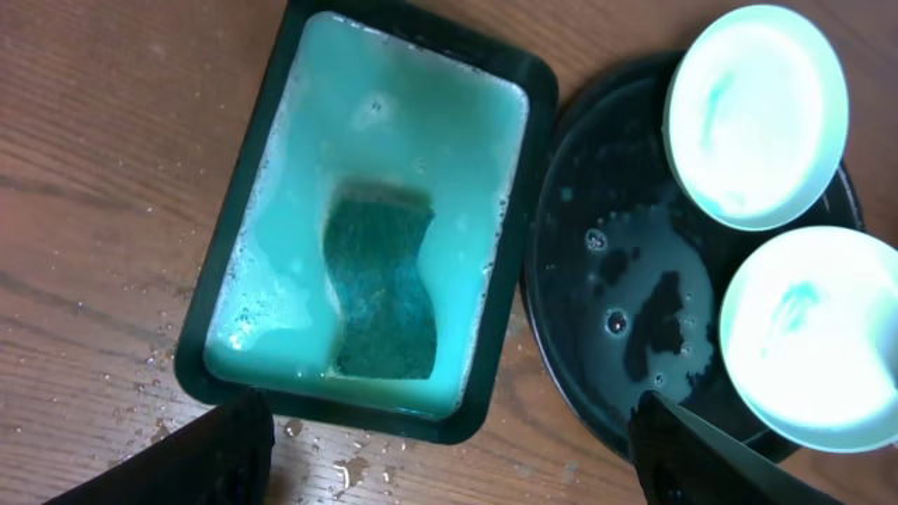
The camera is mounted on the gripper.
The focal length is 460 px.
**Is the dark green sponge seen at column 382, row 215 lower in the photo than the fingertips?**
No

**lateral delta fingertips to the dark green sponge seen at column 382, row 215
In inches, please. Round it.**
Left 2 inches

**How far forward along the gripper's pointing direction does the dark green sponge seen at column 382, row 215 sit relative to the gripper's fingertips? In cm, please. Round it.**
21 centimetres

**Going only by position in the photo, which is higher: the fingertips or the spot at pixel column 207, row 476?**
The fingertips

